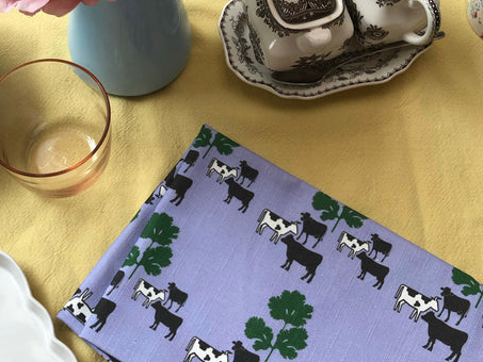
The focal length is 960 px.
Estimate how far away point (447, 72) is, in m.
0.775
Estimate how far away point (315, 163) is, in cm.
73.8
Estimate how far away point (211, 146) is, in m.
0.738
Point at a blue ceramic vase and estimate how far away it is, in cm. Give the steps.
Pixel: (133, 36)
Edge pixels: (86, 67), (183, 4)
Size in pixels = sqrt((183 - 86)^2 + (67 - 4)^2) = 116 px
Physical size ≈ 8.6 cm
Distance from the camera = focal length * physical size / size in pixels = 960 * 8.6 / 116 = 71.2 cm
